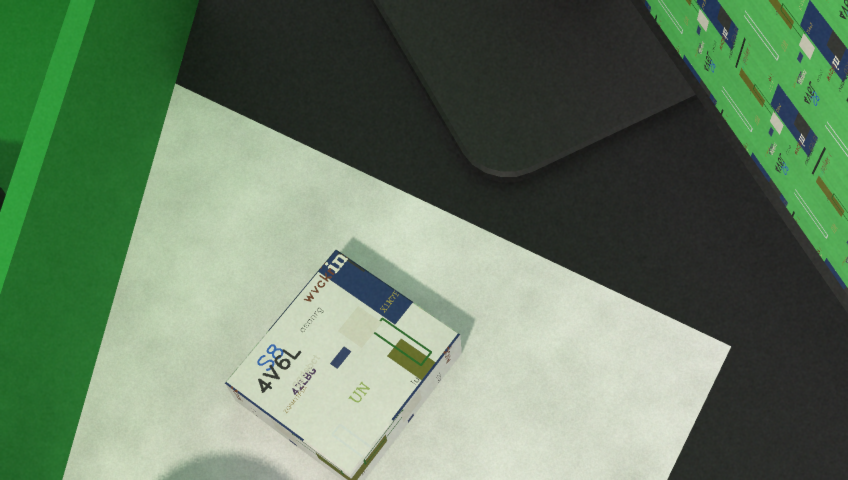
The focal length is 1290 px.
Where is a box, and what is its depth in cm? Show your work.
Position in the image: (345, 367)
Edges: (288, 439), (400, 293)
Size in the image = √((400 - 288)² + (439 - 293)²) = 184 px
Physical size ≈ 8.4 cm
Depth = focal length · physical size / size in the image = 1290 · 8.4 / 184 = 58.9 cm
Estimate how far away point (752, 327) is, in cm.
61.2
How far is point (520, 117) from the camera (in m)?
0.66
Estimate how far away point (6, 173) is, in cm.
66.5
